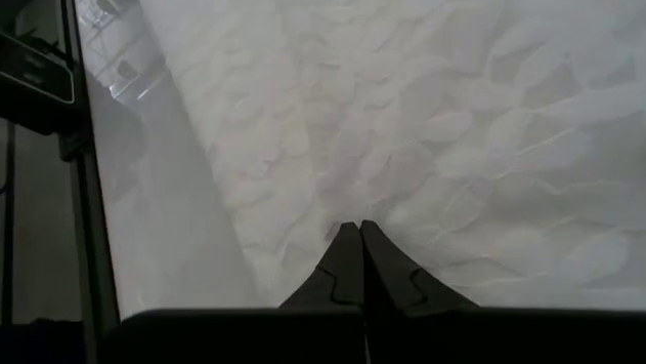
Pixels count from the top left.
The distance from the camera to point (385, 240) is 0.089 metres.
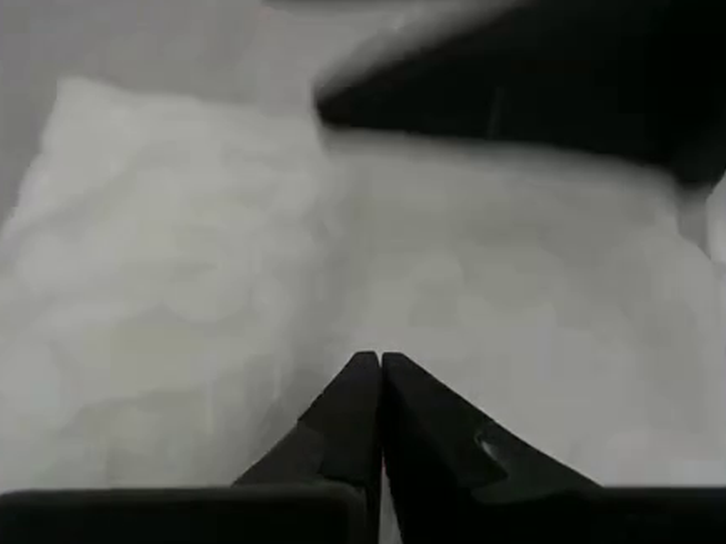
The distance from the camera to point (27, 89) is 0.192 metres.
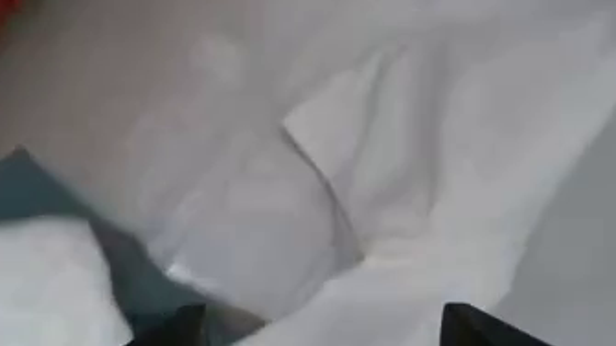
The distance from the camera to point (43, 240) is 0.256 metres.
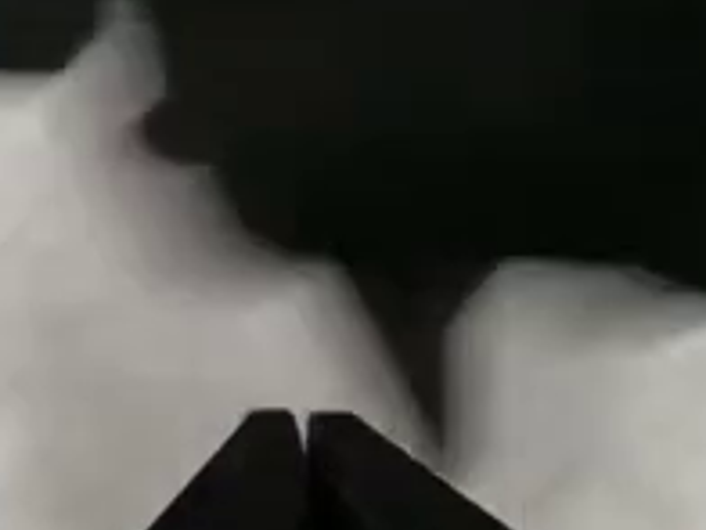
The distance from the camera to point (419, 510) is 0.084 metres.
